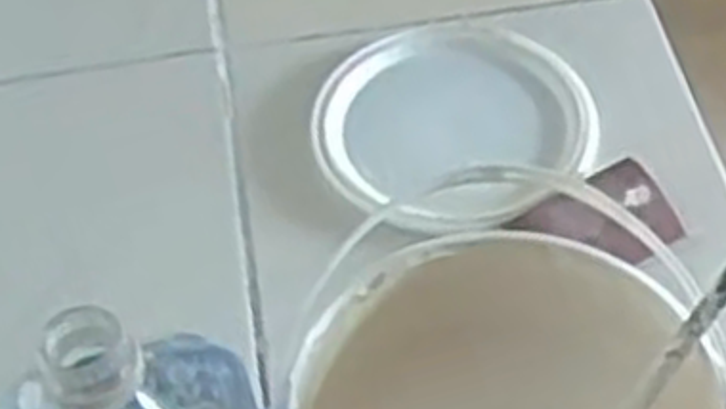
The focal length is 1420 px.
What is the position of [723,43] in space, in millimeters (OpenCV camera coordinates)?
(361, -162, 1398)

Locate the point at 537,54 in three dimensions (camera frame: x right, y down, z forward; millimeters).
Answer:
(116, -100, 935)

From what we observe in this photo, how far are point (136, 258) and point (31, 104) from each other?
0.450 feet

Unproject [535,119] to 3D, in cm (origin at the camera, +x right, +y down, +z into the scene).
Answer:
(10.8, -5.3, 88.3)

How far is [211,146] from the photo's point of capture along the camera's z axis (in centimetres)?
92.5

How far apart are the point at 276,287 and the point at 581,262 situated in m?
0.265

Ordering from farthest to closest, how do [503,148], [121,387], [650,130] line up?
1. [650,130]
2. [503,148]
3. [121,387]

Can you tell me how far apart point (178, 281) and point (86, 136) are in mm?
129

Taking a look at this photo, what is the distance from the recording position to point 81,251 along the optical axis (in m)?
0.883

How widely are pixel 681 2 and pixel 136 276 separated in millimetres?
777

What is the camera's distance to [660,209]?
2.732 feet

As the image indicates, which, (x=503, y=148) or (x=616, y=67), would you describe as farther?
(x=616, y=67)

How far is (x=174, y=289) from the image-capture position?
857mm

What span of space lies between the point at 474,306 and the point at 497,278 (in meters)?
0.019

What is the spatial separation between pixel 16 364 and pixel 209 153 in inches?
7.43

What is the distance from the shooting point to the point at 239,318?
2.743 ft

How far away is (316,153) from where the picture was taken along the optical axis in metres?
0.885

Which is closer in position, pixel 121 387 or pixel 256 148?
pixel 121 387

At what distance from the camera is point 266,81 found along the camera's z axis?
94.1 centimetres

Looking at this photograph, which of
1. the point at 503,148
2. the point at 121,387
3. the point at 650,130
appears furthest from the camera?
the point at 650,130

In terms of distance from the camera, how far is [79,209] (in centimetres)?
90.0

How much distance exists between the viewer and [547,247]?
24.21 inches
